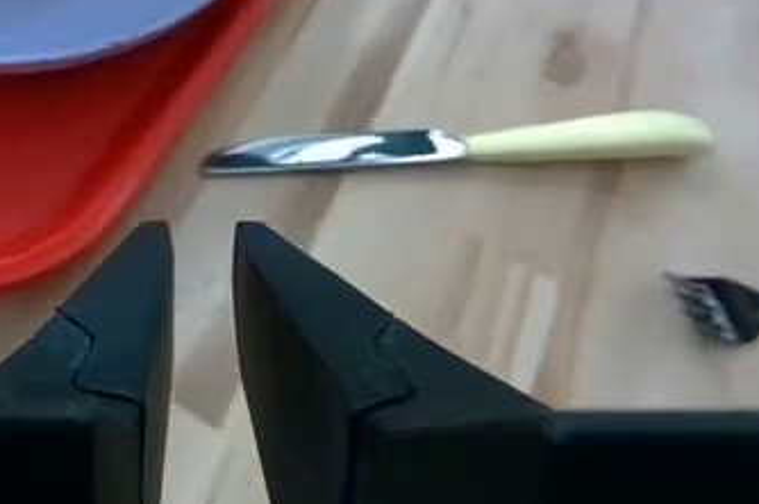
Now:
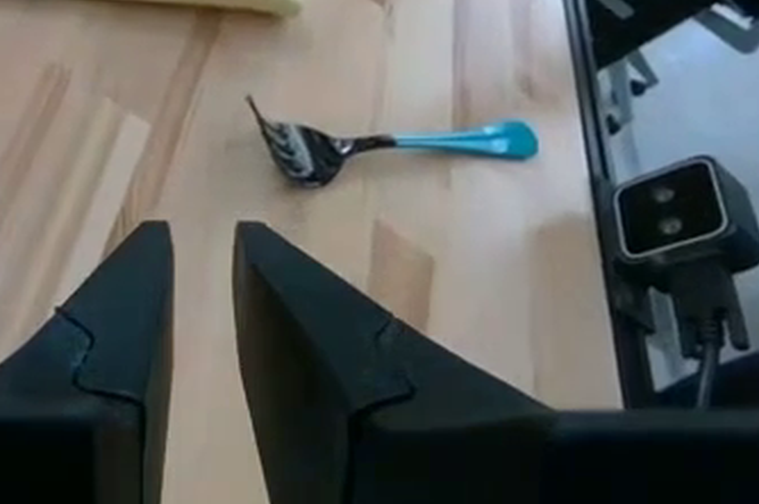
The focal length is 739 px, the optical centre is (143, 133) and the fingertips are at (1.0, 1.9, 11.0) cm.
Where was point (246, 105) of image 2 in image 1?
[655, 261]
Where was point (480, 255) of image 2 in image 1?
out of view
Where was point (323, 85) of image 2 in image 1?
[743, 229]
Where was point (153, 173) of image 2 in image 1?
[565, 332]
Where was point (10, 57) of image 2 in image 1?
[430, 229]
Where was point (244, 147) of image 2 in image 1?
[654, 303]
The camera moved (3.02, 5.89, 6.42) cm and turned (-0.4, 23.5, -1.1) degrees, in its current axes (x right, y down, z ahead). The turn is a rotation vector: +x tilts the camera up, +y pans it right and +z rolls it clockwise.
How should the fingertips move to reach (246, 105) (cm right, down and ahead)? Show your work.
In image 1: (655, 261)
Lens distortion: small
Corrected for the turn = (655, 261) rotated by (0.4, -23.5, 1.1) degrees = (287, 241)
Shift in y = 241 - 105 = 136 px
Pixels from centre = 241 - 133 = 108 px
Depth = (focal length * move down - pixels from centre * move ahead) / shift = (739 * 5.89 - 108 * 6.42) / 136 = (4352.71 - 693.36) / 136 = 3659.35 / 136 = 26.9 cm
Right of the camera = (x - centre x) * depth / focal length = (246 - 143) * 26.9 / 739 = 3.7 cm
Down from the camera = (y - centre y) * depth / focal length = (105 - 133) * 26.9 / 739 = -1.0 cm
From the fingertips = (right, down, depth) - fingertips = (3.7, -1.0, 26.9) - (1.0, 1.9, 11.0) = (2.7, -2.9, 15.9) cm
If I closed now, would that point be between the fingertips? no
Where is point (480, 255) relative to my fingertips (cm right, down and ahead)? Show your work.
In image 1: out of view, so can't triangulate
Depth ~ 29.9 cm
Right of the camera = (x - centre x) * depth / focal length = (480 - 143) * 29.9 / 739 = 13.6 cm
Down from the camera = (y - centre y) * depth / focal length = (255 - 133) * 29.9 / 739 = 4.9 cm
From the fingertips = (right, down, depth) - fingertips = (13.6, 4.9, 29.9) - (1.0, 1.9, 11.0) = (12.6, 3.0, 18.9) cm
If I closed now, would that point be between the fingertips? no
